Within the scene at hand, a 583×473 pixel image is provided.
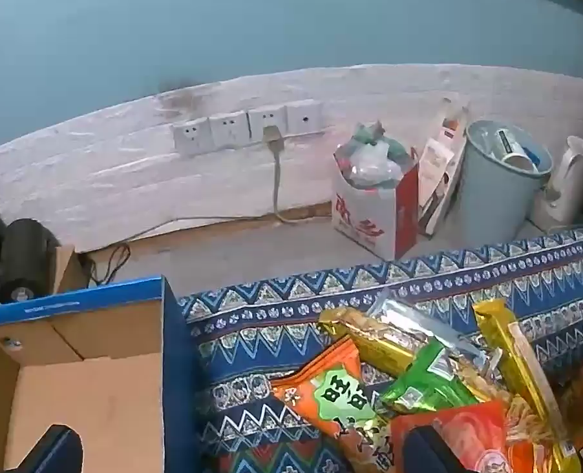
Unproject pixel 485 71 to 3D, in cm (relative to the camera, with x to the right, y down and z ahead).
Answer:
(50.4, -44.5, 87.6)

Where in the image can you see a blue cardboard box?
(88, 461)

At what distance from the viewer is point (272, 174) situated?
38.28 inches

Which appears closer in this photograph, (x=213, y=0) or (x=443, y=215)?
(x=213, y=0)

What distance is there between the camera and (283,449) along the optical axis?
11.48 inches

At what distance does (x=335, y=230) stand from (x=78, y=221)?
66.4 cm

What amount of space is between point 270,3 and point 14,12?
1.634 ft

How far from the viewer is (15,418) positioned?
0.311 metres

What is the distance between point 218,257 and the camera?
987 millimetres

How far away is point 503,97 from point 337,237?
622mm

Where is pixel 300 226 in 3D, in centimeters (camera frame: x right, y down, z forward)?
(2.5, -2.8, 105.1)

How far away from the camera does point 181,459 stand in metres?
0.238

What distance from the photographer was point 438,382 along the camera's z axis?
288mm

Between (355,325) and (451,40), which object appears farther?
(451,40)

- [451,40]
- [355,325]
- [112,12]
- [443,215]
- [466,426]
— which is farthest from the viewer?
[443,215]

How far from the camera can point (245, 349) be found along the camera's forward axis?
0.361 metres

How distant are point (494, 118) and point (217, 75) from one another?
0.735 metres

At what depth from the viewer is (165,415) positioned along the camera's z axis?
0.733 ft
